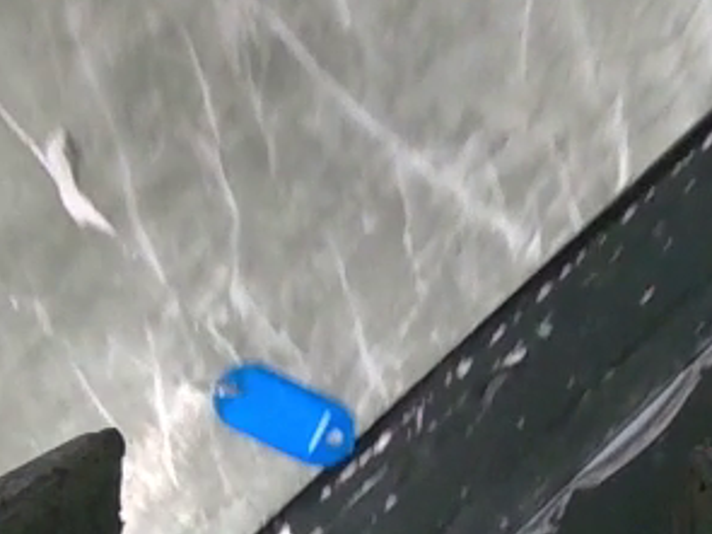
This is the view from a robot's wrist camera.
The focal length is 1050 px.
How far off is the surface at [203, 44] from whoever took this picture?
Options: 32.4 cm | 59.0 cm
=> 32.4 cm
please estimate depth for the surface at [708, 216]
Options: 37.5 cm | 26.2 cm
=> 37.5 cm
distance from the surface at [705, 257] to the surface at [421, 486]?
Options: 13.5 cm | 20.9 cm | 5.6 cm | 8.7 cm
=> 13.5 cm
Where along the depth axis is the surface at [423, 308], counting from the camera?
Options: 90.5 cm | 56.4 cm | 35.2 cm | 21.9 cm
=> 35.2 cm
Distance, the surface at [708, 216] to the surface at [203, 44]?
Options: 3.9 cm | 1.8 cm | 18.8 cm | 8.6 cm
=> 18.8 cm
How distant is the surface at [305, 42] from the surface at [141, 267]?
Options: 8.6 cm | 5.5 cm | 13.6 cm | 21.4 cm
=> 8.6 cm
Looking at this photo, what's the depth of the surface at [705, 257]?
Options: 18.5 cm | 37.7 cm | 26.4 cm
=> 37.7 cm
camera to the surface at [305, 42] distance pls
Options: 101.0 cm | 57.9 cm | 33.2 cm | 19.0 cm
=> 33.2 cm
